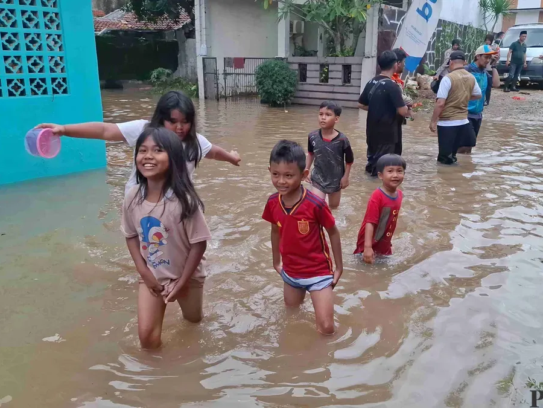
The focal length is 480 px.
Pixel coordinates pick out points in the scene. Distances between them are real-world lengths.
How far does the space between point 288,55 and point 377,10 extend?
136 inches

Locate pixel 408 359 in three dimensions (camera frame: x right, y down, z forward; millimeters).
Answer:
(830, 941, 2871)

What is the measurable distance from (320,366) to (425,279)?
1.47 meters

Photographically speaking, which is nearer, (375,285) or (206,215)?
(375,285)

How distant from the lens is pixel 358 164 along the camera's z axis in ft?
25.8

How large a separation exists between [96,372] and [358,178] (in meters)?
4.95

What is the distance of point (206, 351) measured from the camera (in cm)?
303

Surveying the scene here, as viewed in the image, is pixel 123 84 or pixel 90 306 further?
pixel 123 84

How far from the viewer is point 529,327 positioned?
312 cm

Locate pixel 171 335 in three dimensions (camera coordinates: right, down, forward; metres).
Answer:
(-0.66, 0.87, 3.19)

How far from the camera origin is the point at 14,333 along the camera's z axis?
321cm

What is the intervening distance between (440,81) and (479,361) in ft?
16.8

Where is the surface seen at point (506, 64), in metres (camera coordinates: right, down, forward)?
(8.29, -4.92, 16.64)

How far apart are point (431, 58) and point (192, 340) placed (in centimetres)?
1819

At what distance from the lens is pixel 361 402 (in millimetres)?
2541

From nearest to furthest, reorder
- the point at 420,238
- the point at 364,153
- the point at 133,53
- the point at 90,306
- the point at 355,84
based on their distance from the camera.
1. the point at 90,306
2. the point at 420,238
3. the point at 364,153
4. the point at 355,84
5. the point at 133,53

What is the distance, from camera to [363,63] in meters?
15.0

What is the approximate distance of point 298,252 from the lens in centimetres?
313

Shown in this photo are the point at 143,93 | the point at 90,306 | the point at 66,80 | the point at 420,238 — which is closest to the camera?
the point at 90,306

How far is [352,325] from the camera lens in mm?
3279

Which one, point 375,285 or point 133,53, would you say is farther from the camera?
point 133,53

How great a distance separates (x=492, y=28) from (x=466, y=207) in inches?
937

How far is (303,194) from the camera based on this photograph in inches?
120
